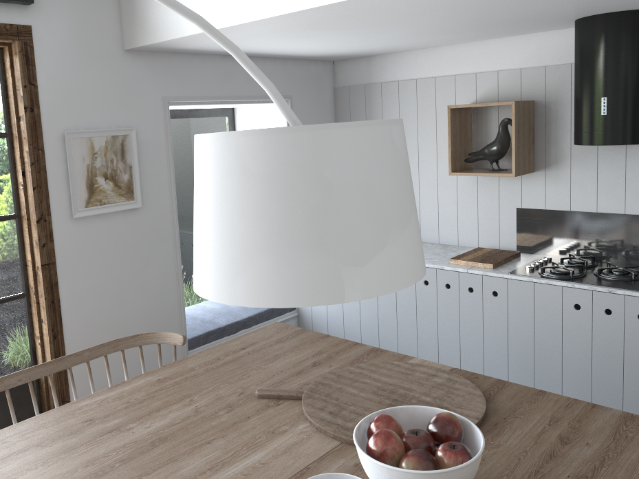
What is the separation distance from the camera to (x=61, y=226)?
3226 millimetres

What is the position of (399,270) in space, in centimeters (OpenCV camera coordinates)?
(13, 5, 104)

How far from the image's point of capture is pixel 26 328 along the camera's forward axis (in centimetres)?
329

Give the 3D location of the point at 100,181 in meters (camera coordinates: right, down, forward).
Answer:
(-1.23, -0.32, 3.35)

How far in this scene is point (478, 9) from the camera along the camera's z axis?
276 centimetres

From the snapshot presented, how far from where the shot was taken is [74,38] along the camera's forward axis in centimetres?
316

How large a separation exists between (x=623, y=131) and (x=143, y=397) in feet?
8.72

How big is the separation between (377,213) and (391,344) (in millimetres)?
3300

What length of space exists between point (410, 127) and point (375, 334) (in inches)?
59.5

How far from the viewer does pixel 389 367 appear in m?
2.30

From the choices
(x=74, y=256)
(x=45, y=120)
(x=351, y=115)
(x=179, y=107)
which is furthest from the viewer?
(x=351, y=115)

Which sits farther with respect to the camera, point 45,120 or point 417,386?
point 45,120

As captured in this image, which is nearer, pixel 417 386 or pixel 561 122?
pixel 417 386

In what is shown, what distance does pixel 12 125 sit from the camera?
3084 mm

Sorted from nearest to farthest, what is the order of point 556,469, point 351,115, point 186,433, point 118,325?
point 556,469
point 186,433
point 118,325
point 351,115

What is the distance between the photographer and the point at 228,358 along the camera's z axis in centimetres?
250

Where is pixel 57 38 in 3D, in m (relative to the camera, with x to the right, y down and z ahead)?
(-1.39, -1.06, 3.09)

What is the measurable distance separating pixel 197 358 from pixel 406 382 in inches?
34.3

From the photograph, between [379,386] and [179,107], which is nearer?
[379,386]

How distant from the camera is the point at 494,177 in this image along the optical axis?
4.10 metres

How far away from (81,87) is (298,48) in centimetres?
137

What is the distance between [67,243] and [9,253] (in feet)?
0.95

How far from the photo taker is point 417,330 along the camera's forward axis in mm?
4045
